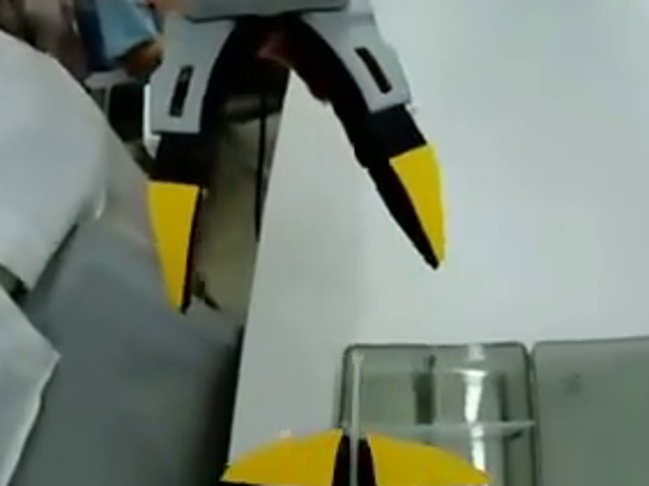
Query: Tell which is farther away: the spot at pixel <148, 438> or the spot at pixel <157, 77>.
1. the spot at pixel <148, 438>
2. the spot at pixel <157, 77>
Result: 1.
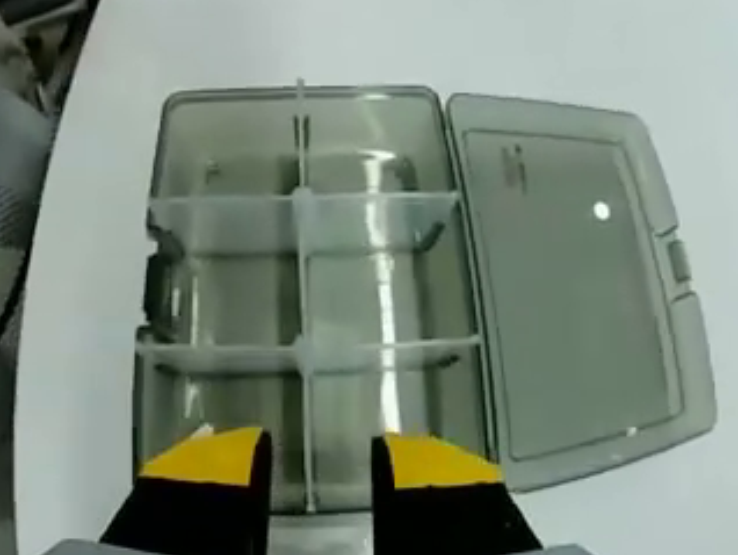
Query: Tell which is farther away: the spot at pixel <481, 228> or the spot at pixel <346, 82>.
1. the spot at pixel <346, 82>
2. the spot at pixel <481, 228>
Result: 1.
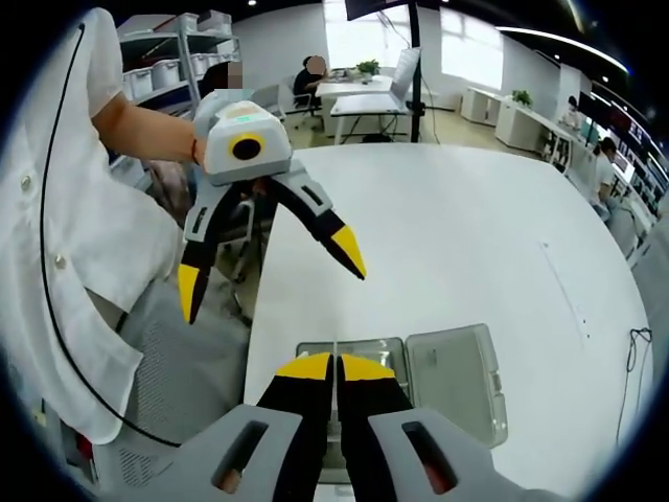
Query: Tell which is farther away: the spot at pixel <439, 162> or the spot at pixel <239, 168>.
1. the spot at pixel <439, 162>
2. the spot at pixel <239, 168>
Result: 1.
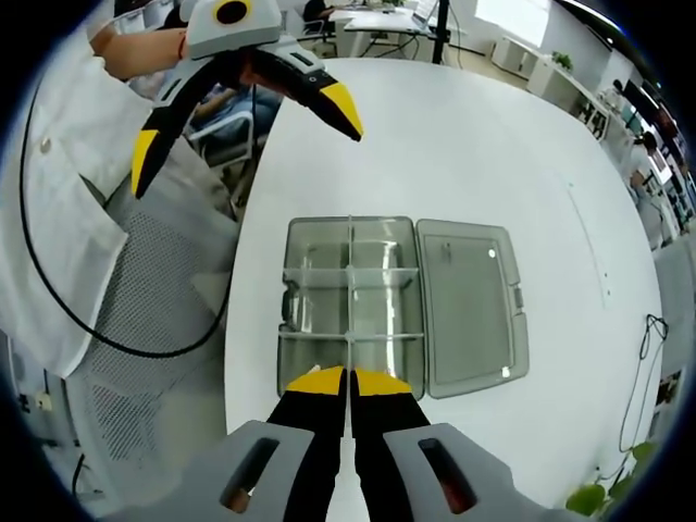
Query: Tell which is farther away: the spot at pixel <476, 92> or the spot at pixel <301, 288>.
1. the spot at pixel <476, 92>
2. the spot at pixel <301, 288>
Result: 1.
